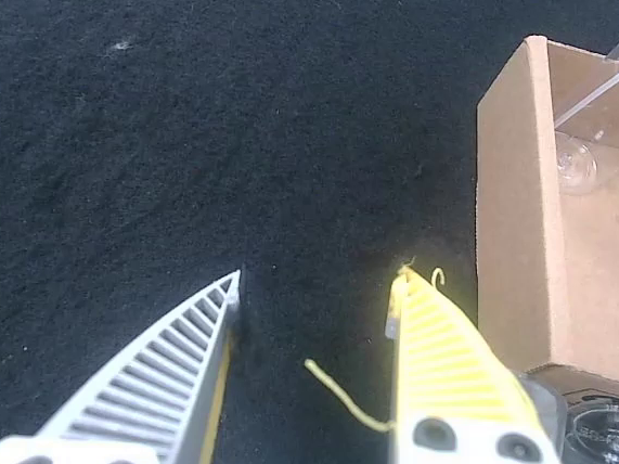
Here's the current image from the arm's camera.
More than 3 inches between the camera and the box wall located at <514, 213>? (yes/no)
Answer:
Yes.
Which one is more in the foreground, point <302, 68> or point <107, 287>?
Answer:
Point <107, 287>.
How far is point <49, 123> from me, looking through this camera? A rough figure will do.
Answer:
Approximately 9 inches.
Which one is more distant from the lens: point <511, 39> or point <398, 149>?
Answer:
Point <511, 39>.
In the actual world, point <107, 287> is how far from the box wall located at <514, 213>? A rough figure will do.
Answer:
Approximately 7 inches.
